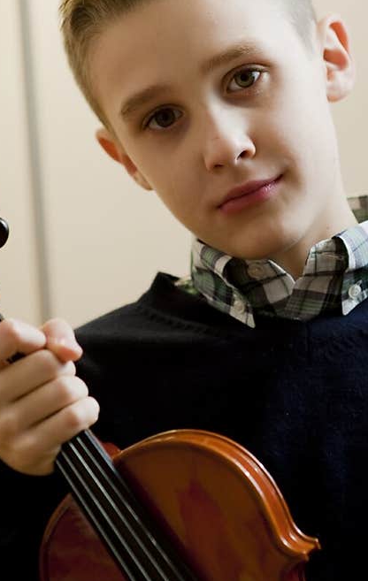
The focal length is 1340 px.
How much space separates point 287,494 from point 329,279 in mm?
163

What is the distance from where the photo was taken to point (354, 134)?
162cm

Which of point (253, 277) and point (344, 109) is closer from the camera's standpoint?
point (253, 277)

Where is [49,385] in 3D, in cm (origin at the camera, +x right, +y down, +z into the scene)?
(-8, 6, 83)

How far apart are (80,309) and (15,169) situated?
0.84 ft

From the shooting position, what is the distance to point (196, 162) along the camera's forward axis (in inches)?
37.4

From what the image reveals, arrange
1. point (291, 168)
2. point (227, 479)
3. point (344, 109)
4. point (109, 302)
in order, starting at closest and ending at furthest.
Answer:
point (227, 479) → point (291, 168) → point (344, 109) → point (109, 302)

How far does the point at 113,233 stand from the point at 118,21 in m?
0.93

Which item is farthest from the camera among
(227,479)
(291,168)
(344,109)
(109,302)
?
(109,302)

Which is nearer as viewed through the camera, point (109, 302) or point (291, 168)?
point (291, 168)

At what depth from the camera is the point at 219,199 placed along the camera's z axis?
953mm

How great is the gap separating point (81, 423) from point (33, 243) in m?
1.16

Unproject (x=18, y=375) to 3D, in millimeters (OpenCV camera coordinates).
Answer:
(-101, 52, 826)

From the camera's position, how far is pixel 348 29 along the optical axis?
63.2 inches

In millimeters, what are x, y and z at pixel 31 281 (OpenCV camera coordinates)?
(-232, -14, 2048)

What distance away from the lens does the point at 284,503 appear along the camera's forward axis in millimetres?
803

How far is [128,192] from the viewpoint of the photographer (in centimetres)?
189

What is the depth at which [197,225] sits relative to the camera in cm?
98

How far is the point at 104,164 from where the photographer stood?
1.92 meters

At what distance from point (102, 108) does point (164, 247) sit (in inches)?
31.3

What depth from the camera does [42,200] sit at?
1.95m

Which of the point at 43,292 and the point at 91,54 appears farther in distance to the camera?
the point at 43,292

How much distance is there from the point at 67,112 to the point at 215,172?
1.04 metres
